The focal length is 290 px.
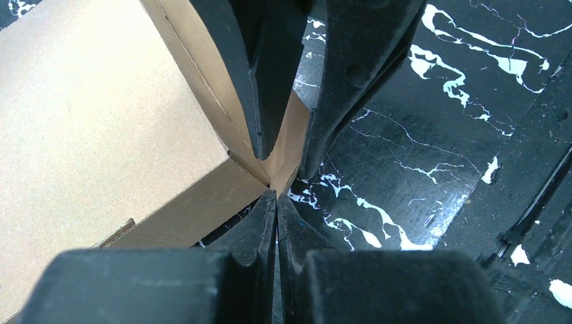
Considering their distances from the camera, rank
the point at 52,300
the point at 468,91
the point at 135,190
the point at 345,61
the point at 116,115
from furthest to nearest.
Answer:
the point at 468,91 → the point at 116,115 → the point at 135,190 → the point at 345,61 → the point at 52,300

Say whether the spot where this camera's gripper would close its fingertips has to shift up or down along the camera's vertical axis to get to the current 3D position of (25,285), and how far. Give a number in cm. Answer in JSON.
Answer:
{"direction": "down", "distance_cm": 4.8}

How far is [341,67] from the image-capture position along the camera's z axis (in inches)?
3.55

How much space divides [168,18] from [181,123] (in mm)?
106

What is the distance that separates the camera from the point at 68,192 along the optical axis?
6.93 inches

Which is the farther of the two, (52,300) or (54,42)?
(54,42)

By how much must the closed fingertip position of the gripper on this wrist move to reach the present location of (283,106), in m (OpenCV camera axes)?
(0.004, -0.048, 0.001)

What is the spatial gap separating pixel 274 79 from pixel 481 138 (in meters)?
0.164

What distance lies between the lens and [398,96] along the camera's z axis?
8.88 inches

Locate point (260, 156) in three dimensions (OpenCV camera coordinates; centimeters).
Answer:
(-1.1, -0.5, 15.5)

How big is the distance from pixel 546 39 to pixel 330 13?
233 mm

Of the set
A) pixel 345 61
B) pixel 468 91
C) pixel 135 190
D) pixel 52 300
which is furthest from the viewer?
pixel 468 91

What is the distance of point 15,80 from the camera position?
22.4 centimetres

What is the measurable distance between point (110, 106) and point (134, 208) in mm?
82

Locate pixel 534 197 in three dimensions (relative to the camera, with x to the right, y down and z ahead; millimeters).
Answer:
(169, 22, 192)

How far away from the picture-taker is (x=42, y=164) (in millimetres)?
191

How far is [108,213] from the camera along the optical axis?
161mm

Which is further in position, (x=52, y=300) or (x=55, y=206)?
(x=55, y=206)

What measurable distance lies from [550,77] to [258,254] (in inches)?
9.91

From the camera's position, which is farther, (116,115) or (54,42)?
(54,42)

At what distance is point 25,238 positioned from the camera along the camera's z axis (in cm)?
16.9

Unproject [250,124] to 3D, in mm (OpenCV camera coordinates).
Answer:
(-14, -19, 138)

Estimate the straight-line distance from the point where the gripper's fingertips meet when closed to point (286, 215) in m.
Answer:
0.041

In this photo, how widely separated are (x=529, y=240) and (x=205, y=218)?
0.209m

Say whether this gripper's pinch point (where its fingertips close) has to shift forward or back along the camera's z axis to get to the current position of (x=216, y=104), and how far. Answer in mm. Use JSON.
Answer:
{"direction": "forward", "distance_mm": 44}

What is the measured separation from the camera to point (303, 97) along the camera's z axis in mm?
244

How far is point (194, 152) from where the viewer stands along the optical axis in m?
0.165
